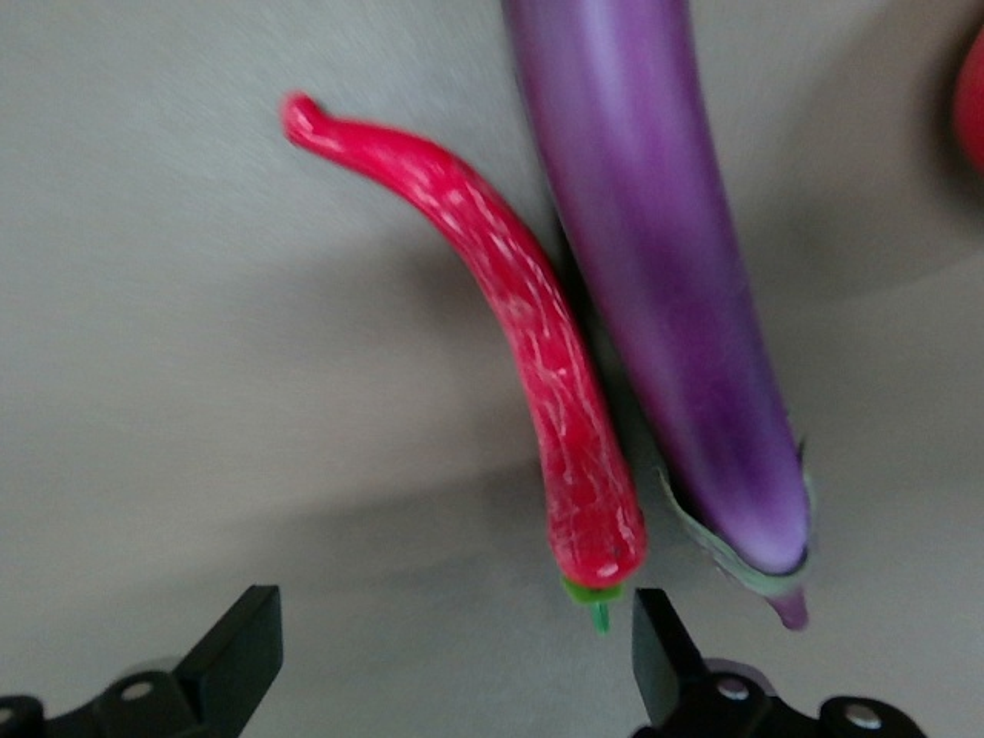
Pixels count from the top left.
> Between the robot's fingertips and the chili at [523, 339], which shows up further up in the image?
The chili at [523, 339].
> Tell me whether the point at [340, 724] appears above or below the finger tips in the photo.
Below.
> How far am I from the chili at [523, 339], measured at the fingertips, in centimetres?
7.4 cm.
